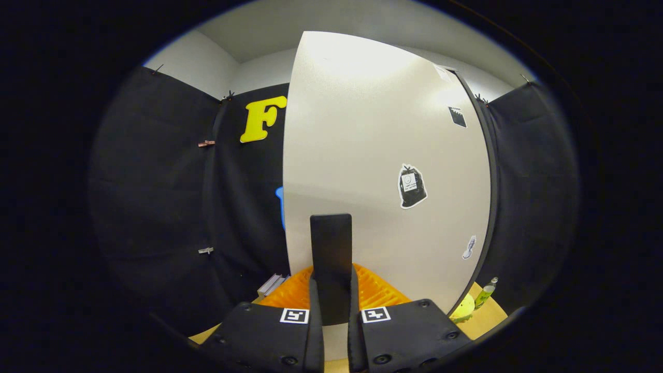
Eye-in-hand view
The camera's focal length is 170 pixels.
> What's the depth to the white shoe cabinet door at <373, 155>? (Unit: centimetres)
17.0
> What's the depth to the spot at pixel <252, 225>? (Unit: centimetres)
78.3
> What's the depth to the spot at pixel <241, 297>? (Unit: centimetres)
71.8
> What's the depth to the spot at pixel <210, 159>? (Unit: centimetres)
76.4
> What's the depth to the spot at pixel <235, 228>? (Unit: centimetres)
77.8
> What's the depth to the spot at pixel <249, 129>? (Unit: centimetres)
81.2
